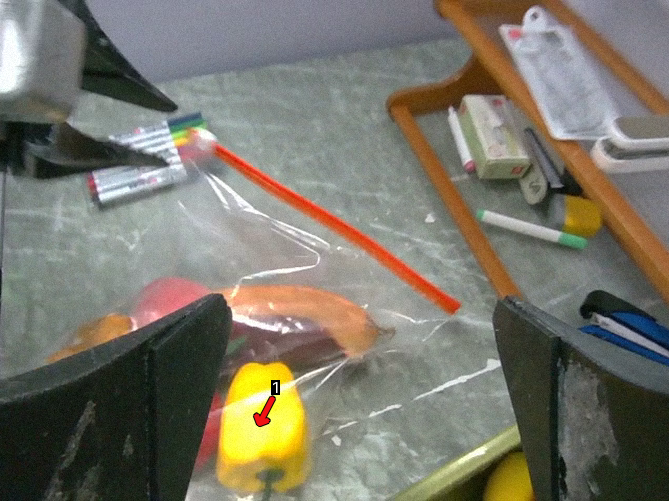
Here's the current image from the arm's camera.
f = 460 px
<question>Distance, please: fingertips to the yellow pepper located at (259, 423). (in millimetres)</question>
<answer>217 millimetres</answer>
